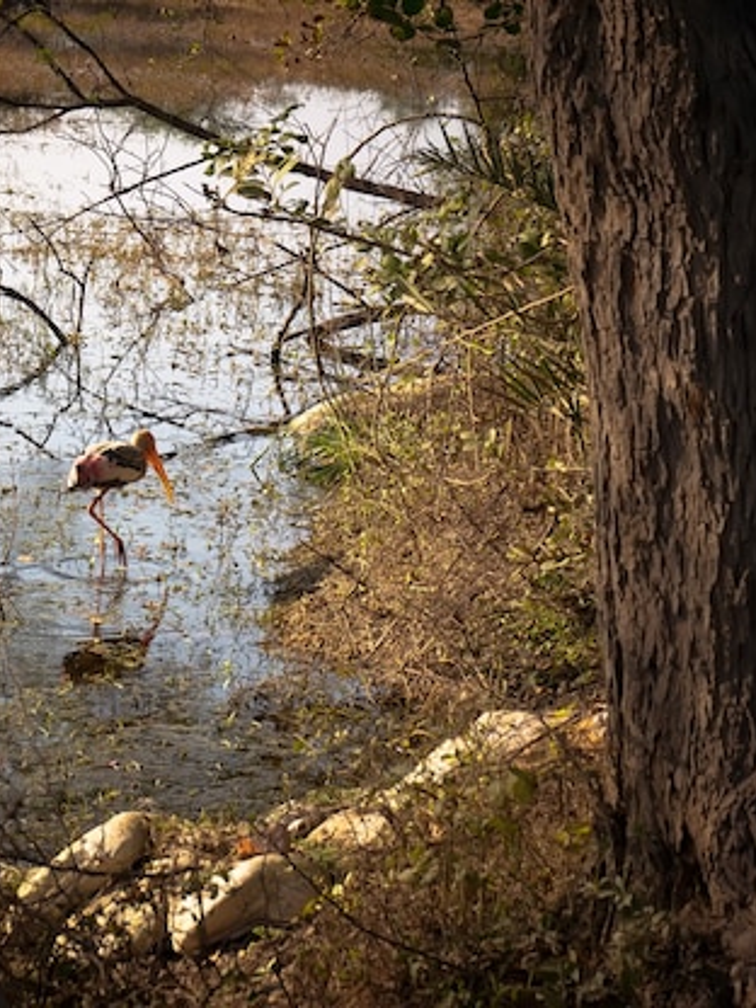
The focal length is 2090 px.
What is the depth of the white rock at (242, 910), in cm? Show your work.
Edge pixels: (167, 926), (313, 877)
True span: about 39.6 cm
Apparent span = sqrt((313 - 167)^2 + (926 - 877)^2) = 154 px
Distance from the camera = focal length * true span / apparent span = 2090 * 39.6 / 154 = 537.4 cm
